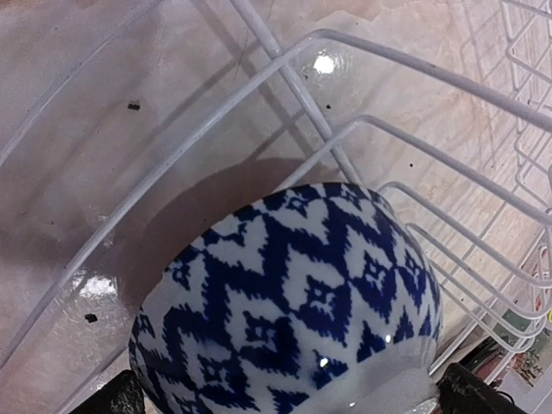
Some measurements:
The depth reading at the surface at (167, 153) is 10cm.
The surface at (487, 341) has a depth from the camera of 31cm.
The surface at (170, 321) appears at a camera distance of 8cm.
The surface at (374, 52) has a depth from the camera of 12cm.
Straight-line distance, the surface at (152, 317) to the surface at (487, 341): 37cm.
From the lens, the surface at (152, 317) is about 8cm away.
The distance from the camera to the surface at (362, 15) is 11cm.
